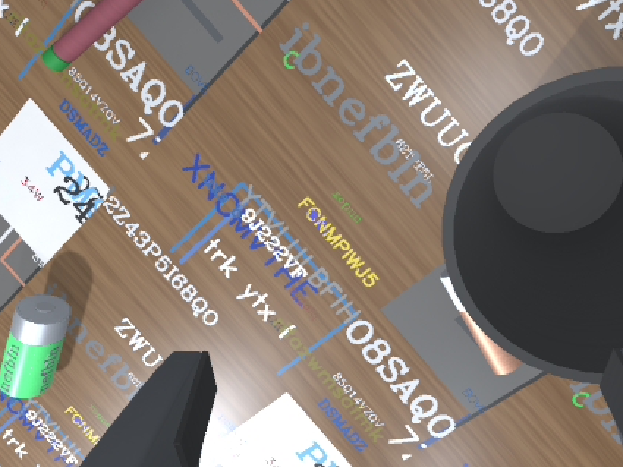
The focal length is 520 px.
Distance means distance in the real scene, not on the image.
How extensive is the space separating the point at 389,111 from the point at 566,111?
0.071m

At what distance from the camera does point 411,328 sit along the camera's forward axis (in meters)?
0.244

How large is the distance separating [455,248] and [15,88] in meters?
0.246

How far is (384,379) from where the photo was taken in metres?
0.256

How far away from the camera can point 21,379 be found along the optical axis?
11.55 inches

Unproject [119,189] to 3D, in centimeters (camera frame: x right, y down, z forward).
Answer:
(-9.6, -2.3, 27.2)

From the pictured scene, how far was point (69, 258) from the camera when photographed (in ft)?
0.964

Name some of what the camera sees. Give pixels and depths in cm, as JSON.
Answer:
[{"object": "pen", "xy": [109, 10], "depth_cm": 23.6}, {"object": "battery", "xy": [34, 346], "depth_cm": 28.5}, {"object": "cup", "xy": [622, 221], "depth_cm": 18.6}]

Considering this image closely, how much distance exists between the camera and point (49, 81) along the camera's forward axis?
0.878 ft

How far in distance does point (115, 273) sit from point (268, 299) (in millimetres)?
87

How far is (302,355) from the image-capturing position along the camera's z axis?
0.873 feet

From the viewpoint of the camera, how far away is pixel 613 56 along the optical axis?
188mm

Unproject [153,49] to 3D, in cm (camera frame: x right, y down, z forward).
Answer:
(-7.3, -8.6, 24.6)

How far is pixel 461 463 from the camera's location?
0.256 metres
